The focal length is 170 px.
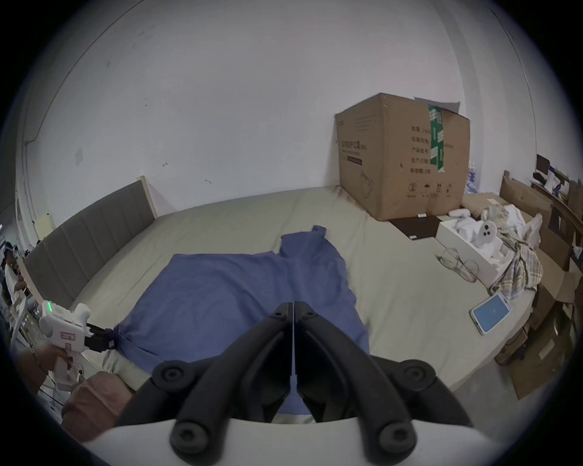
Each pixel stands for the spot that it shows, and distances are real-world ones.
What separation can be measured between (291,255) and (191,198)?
1.072 m

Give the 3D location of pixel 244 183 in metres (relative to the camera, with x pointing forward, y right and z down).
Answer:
(1.140, -0.323, -0.345)

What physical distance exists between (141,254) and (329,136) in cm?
129.2

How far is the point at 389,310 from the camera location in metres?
0.301

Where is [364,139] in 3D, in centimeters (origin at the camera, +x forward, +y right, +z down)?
(63.1, 31.7, -40.6)

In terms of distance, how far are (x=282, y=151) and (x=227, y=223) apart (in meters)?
0.609

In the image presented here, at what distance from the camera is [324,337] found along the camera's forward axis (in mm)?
69

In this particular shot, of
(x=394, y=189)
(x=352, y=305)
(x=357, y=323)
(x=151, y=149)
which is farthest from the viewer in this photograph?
(x=151, y=149)

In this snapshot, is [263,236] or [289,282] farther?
[263,236]

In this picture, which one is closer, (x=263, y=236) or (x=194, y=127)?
(x=263, y=236)

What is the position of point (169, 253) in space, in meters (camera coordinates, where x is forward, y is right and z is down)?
(0.608, -0.511, 0.083)

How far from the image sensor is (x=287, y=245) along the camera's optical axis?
51.4 cm

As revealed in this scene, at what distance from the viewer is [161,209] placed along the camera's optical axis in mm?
1179

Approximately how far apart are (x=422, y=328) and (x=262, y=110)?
125.5 centimetres

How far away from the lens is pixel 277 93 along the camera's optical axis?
0.856 meters

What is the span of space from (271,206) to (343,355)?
893 mm

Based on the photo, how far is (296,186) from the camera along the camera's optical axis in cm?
117.1

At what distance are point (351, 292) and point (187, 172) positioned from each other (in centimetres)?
127.2

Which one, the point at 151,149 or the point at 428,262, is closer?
the point at 428,262

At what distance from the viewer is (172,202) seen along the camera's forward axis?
1.161m

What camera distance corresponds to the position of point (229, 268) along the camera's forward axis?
48.1 cm

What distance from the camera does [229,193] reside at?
116.5cm

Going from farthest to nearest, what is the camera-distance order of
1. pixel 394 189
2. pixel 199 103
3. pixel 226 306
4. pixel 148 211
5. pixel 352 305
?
1. pixel 148 211
2. pixel 199 103
3. pixel 394 189
4. pixel 226 306
5. pixel 352 305
